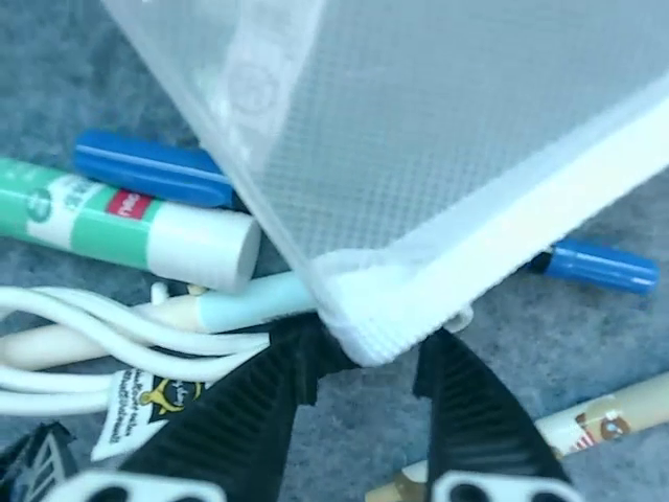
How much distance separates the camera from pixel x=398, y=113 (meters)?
0.100
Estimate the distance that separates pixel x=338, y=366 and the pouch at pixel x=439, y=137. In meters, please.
0.058
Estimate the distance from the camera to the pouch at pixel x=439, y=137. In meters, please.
0.102
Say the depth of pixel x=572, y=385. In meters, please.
0.122
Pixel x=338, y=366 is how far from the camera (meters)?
0.113
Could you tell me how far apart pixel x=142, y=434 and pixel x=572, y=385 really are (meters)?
0.111
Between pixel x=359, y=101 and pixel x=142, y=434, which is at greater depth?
pixel x=142, y=434
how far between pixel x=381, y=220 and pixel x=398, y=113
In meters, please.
0.024
